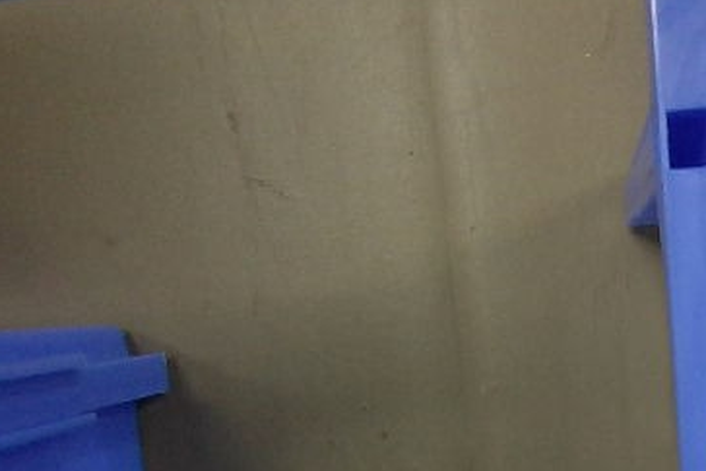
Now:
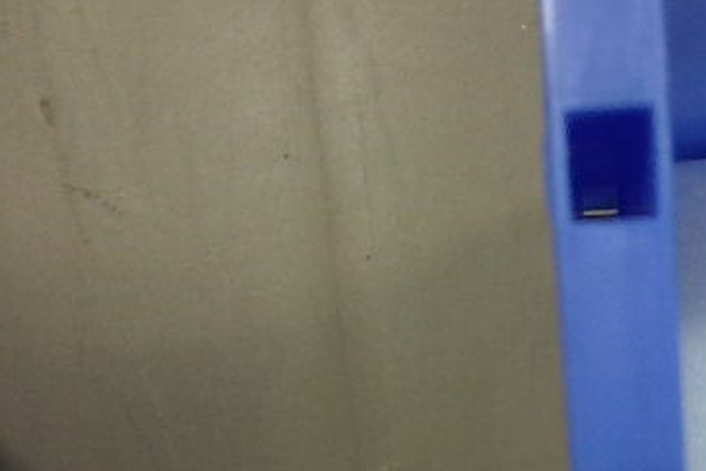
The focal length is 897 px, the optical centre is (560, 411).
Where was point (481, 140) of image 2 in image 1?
[556, 139]
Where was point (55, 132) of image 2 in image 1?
[237, 138]
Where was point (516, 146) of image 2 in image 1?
[582, 143]
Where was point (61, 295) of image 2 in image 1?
[239, 260]
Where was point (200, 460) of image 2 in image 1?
[344, 383]
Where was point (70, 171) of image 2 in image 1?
[249, 166]
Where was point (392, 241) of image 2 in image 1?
[490, 214]
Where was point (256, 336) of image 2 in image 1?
[388, 287]
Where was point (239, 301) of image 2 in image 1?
[375, 261]
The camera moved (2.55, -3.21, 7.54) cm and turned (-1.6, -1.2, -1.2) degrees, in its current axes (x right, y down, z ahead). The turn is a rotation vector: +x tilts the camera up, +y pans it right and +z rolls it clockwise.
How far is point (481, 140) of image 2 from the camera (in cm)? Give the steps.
Same point in image 1: (556, 139)
Lens distortion: small
Corrected for the turn = (556, 139) rotated by (1.6, 1.2, 1.2) degrees = (581, 112)
Parallax in x = 581 − 481 = 100 px
Pixels from centre = 581 − 560 = 21 px
Depth = (focal length × move right − pixels from centre × move ahead) ÷ parallax = (897 × 2.55 − 21 × 7.54) ÷ 100 = (2287.35 − 158.34) ÷ 100 = 2129.01 ÷ 100 = 21.3 cm
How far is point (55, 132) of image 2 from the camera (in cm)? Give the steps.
Same point in image 1: (237, 138)
Lens distortion: small
Corrected for the turn = (237, 138) rotated by (1.6, 1.2, 1.2) degrees = (261, 106)
Parallax in x = 261 − 55 = 206 px
Pixels from centre = 261 − 560 = -299 px
Depth = (focal length × move right − pixels from centre × move ahead) ÷ parallax = (897 × 2.55 − (-299) × 7.54) ÷ 206 = (2287.35 − (-2254.46)) ÷ 206 = 4541.81 ÷ 206 = 22.0 cm
